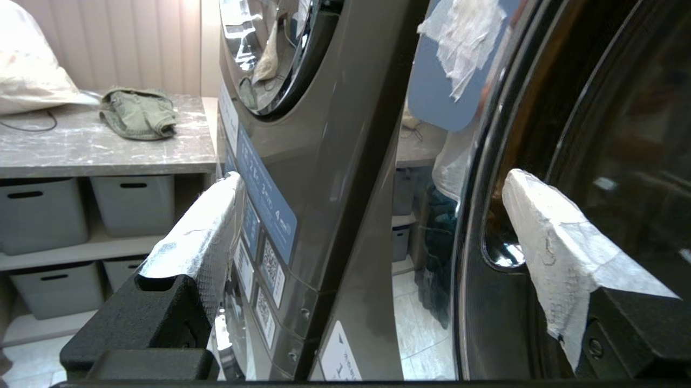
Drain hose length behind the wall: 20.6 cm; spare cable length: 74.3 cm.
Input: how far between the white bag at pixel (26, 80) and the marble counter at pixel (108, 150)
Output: 0.309 m
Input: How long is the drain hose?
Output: The drain hose is 20.6 cm long.
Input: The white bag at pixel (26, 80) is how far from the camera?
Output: 1.048 m
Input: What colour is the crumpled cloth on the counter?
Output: The crumpled cloth is olive green.
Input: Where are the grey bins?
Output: The grey bins are on the shelves under the counter.
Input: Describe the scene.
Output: A gripper with two fingers wrapped in whitish material is in front of a dark, glossy appliance with a round door standing open. To the left, a counter holds a crumpled cloth and a pale bag, with storage bins on shelves below.
